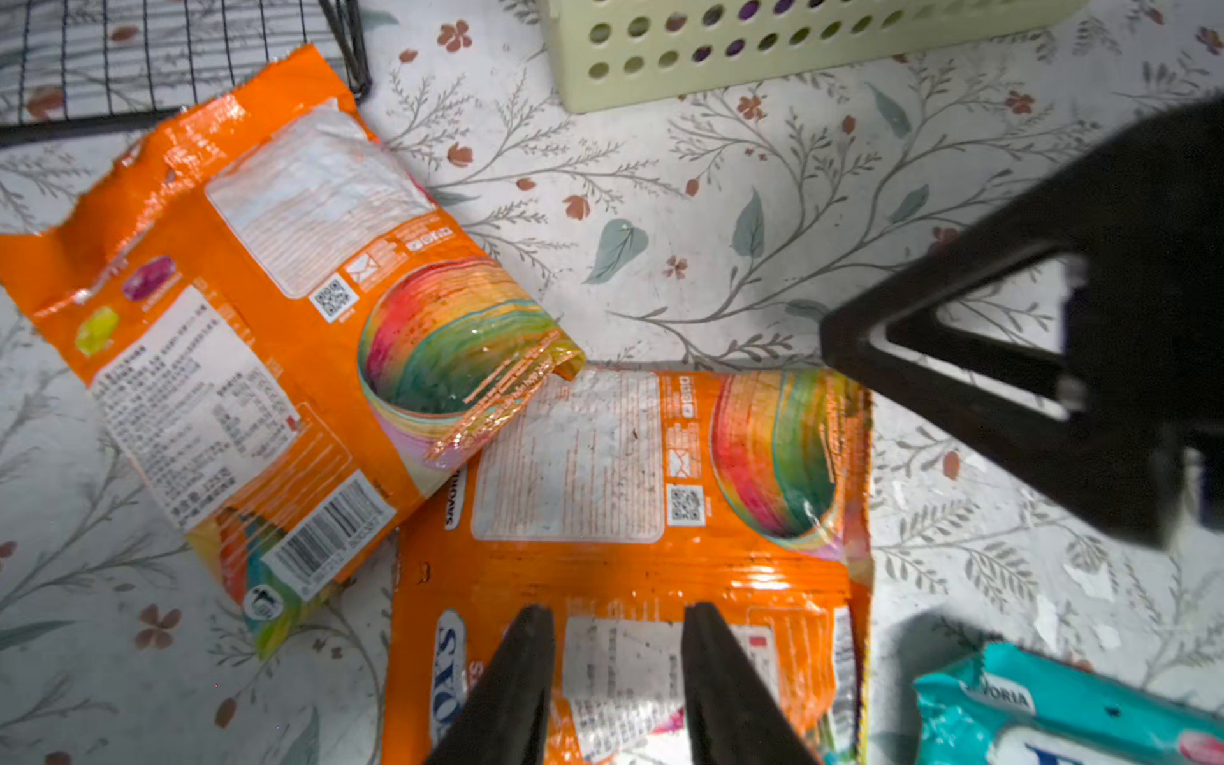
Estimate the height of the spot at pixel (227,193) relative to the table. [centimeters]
2.8

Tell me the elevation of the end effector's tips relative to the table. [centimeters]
6.1

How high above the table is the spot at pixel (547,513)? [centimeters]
2.4

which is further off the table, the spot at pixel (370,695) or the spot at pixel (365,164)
spot at pixel (365,164)

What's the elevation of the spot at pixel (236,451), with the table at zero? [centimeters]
2.2

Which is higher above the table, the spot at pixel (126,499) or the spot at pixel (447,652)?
spot at pixel (447,652)

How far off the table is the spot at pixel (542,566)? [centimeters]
2.6

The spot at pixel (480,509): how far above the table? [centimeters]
1.8

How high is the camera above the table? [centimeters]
16.5

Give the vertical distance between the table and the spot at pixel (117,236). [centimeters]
2.2

